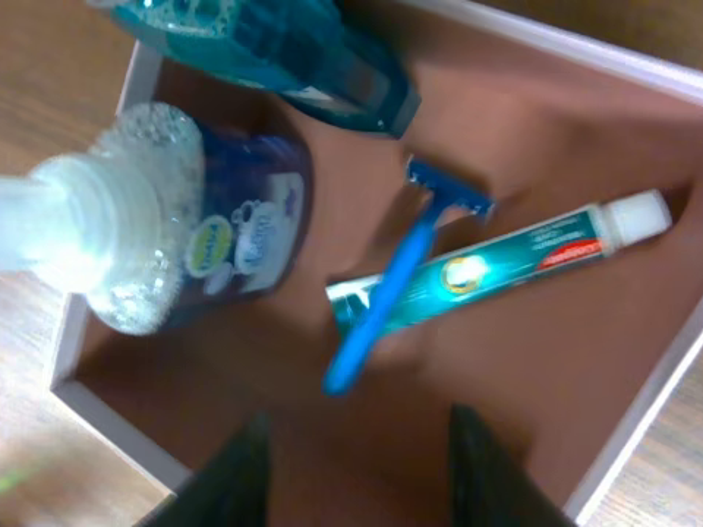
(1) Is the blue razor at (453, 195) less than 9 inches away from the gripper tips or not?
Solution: Yep.
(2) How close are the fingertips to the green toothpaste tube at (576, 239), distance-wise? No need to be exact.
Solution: Approximately 13 centimeters.
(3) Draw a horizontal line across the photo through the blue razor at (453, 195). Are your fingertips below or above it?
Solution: Below.
